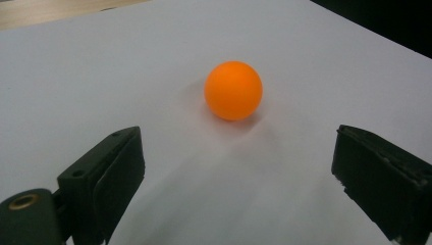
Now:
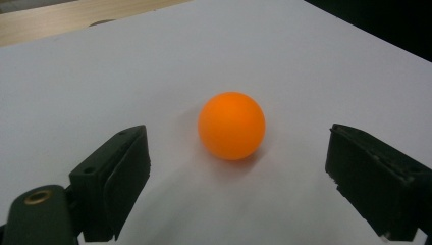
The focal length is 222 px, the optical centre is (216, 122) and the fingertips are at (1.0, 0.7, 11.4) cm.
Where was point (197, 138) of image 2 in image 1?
[203, 103]
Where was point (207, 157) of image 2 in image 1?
[211, 121]
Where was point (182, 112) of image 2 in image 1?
[188, 86]
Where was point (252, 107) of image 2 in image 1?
[251, 74]
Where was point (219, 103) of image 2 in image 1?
[222, 70]
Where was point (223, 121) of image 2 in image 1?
[226, 84]
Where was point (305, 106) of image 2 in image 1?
[301, 82]
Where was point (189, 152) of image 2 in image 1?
[195, 117]
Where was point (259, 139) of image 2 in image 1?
[257, 101]
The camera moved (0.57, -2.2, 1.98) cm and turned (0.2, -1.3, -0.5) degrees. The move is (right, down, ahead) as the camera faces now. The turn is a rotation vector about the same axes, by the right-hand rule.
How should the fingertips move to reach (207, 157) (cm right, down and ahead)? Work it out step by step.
In image 1: (211, 121)
Lens distortion: small
Corrected for the turn = (211, 121) rotated by (-0.2, 1.3, 0.5) degrees = (216, 122)
Disparity in y = 122 - 157 = -35 px
Pixels from centre = 122 - 122 = 0 px
Depth = (focal length · move down - pixels from centre · move ahead) / disparity = (222 · (-2.2) - 0 · 1.98) / (-35) = (-488.4 - 0) / (-35) = -488.4 / (-35) = 14.0 cm
Right of the camera = (x - centre x) · depth / focal length = (207 - 216) · 14.0 / 222 = -0.6 cm
Down from the camera = (y - centre y) · depth / focal length = (157 - 122) · 14.0 / 222 = 2.2 cm
Offset = (right, down, depth) - fingertips = (-0.6, 2.2, 14.0) - (1.0, 0.7, 11.4) = (-1.6, 1.5, 2.6) cm
Would the fingertips close on that exact spot? no
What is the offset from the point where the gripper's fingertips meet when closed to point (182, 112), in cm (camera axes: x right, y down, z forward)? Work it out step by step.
In image 1: (188, 86)
Lens distortion: small
Corrected for the turn = (188, 86) rotated by (-0.2, 1.3, 0.5) degrees = (193, 87)
Disparity in y = 87 - 112 = -25 px
Pixels from centre = 87 - 122 = -35 px
Depth = (focal length · move down - pixels from centre · move ahead) / disparity = (222 · (-2.2) - (-35) · 1.98) / (-25) = (-488.4 - (-69.3)) / (-25) = -419.1 / (-25) = 16.8 cm
Right of the camera = (x - centre x) · depth / focal length = (182 - 216) · 16.8 / 222 = -2.6 cm
Down from the camera = (y - centre y) · depth / focal length = (112 - 122) · 16.8 / 222 = -0.8 cm
Offset = (right, down, depth) - fingertips = (-2.6, -0.8, 16.8) - (1.0, 0.7, 11.4) = (-3.6, -1.5, 5.4) cm
Would the fingertips close on that exact spot? no
